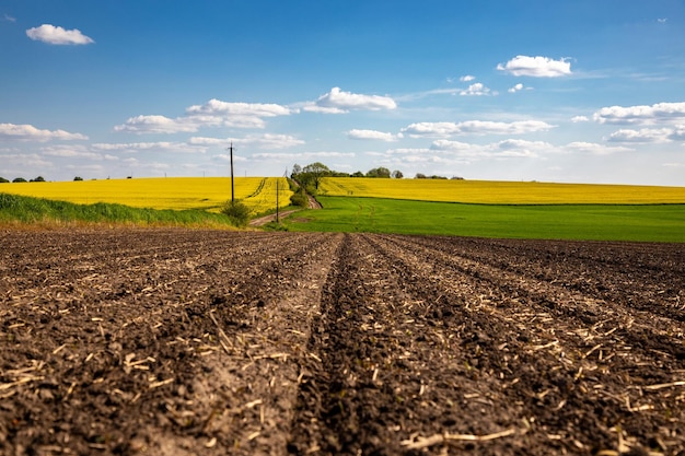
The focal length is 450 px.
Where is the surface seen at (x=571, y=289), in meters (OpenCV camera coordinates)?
(6.12, 1.64, 11.98)

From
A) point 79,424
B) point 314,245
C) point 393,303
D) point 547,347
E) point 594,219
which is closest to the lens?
point 79,424

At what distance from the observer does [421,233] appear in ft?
161

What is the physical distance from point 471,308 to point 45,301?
7557mm

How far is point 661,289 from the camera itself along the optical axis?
42.3 feet

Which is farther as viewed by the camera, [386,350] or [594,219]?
[594,219]

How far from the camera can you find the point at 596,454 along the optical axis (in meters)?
3.64

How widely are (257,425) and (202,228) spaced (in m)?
39.2

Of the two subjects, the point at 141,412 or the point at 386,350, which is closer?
the point at 141,412

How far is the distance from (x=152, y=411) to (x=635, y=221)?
2689 inches

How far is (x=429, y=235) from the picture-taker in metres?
45.0

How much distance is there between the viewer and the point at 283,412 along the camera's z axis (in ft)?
13.6

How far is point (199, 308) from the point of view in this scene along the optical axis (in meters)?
7.68

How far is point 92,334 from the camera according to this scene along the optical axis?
5980 millimetres

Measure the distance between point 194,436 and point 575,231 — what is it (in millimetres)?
53128

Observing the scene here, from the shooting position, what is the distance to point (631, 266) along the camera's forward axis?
770 inches

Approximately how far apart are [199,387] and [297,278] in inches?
278

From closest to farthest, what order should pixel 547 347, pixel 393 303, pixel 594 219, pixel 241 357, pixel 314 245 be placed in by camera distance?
pixel 241 357 → pixel 547 347 → pixel 393 303 → pixel 314 245 → pixel 594 219

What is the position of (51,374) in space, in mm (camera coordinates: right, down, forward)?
(-3014, 1521, 4656)

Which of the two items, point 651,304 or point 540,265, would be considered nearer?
point 651,304

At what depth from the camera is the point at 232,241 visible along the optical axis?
25.5m

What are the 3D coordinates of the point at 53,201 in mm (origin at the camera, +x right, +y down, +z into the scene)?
(-18599, -1688, 28844)

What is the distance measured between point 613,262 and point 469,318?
16592 millimetres
